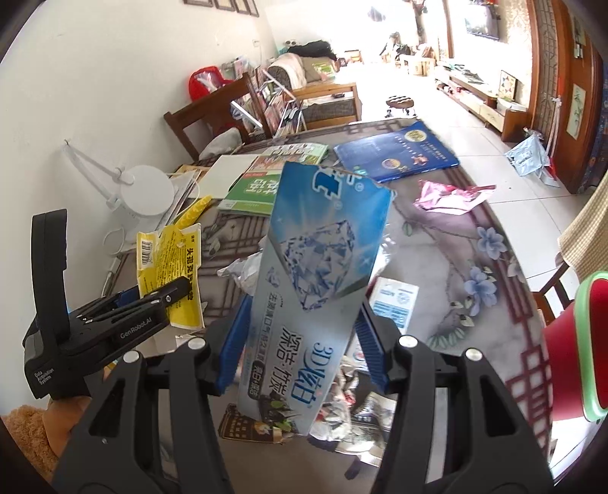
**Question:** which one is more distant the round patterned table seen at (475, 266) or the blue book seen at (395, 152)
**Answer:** The blue book is further.

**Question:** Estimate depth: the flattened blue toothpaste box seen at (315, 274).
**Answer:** The camera is 9.3cm from the flattened blue toothpaste box seen at (315, 274).

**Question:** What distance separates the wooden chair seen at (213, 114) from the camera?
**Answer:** 85.7cm.

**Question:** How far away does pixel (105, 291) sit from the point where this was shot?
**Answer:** About 44.5cm from the camera.

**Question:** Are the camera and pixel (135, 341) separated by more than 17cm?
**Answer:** Nope.

